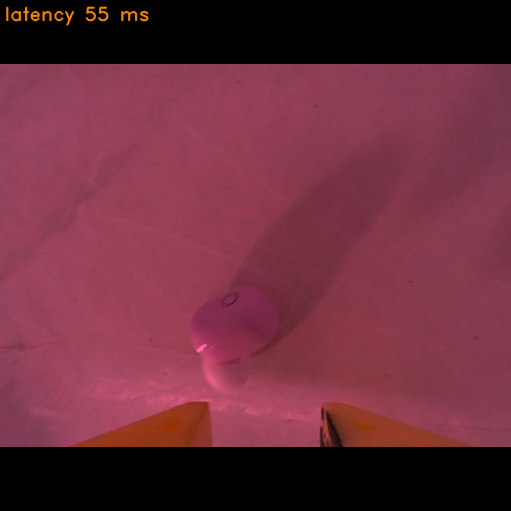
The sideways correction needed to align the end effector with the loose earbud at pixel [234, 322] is 0.8 centimetres to the left.
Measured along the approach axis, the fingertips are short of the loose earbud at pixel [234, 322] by 1.8 centimetres.
